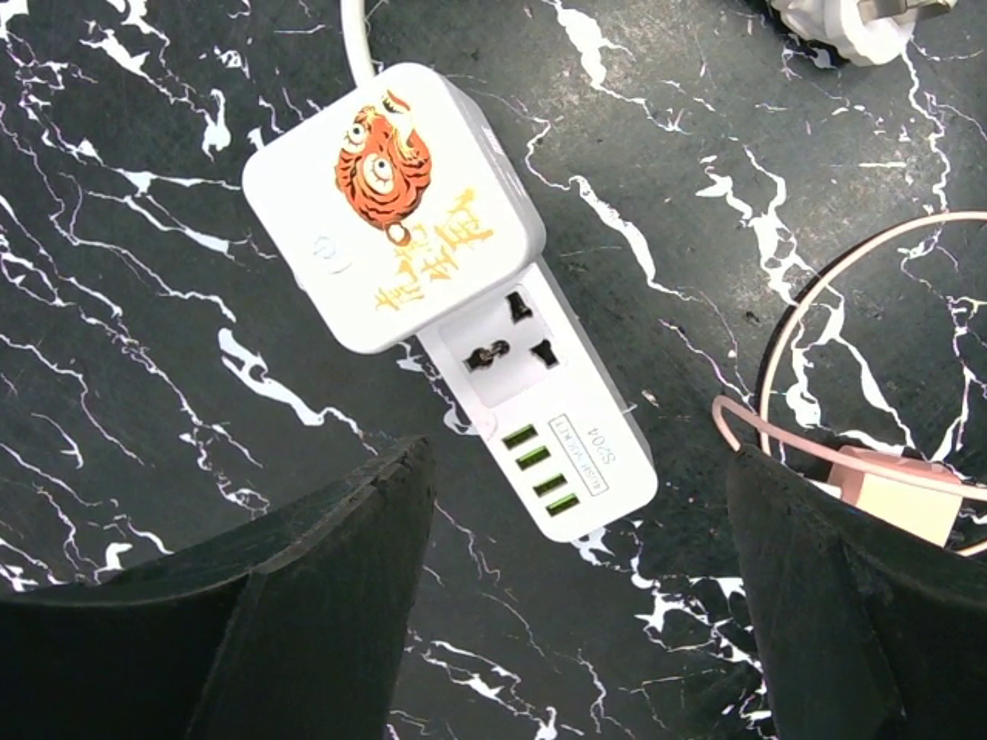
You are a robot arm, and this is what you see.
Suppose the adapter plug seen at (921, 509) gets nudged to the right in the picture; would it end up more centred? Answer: No
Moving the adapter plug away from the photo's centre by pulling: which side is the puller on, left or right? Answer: Right
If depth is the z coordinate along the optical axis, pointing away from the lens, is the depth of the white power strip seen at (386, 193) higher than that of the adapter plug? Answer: No
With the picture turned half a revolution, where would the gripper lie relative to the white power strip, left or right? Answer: Left
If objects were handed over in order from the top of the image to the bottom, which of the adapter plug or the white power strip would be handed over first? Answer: The white power strip
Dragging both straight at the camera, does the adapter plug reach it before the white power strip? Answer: No
